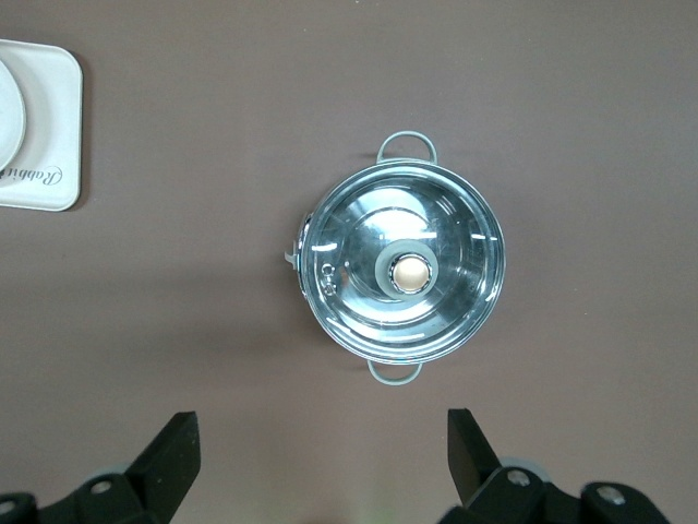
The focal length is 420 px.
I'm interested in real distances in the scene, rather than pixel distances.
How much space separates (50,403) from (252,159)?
1.599 feet

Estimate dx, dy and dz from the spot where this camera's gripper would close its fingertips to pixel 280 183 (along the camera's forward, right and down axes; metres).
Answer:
(0.447, -0.092, -0.175)

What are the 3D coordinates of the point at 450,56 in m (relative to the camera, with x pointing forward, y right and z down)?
(0.594, 0.141, -0.294)

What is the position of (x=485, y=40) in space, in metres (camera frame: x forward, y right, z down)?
(0.593, 0.190, -0.315)

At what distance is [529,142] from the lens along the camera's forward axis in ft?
2.017

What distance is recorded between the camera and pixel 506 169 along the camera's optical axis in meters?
0.619

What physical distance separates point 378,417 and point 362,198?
348 mm

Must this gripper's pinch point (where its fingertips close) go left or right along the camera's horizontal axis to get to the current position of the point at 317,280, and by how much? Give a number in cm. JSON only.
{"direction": "left", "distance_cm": 3.0}

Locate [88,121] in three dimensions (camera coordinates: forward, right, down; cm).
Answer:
(58.8, -37.0, -20.0)

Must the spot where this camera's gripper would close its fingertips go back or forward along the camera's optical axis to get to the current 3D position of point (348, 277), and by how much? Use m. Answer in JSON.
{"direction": "forward", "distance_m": 0.419}

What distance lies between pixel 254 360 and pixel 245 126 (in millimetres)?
348

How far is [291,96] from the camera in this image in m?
0.594

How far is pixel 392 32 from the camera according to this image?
1.926 feet

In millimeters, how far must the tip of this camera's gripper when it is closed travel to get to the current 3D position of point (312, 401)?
522

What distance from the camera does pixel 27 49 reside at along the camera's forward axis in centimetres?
56.7

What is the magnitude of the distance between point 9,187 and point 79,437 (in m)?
0.389

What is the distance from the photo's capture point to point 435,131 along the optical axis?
0.608 meters

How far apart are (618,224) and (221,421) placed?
0.684m

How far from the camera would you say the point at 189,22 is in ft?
1.886

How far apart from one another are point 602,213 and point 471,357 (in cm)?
29.5

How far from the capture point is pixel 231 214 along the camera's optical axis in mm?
615

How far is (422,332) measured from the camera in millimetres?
549

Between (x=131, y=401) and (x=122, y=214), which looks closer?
(x=122, y=214)

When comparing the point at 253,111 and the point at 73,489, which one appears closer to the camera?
the point at 253,111
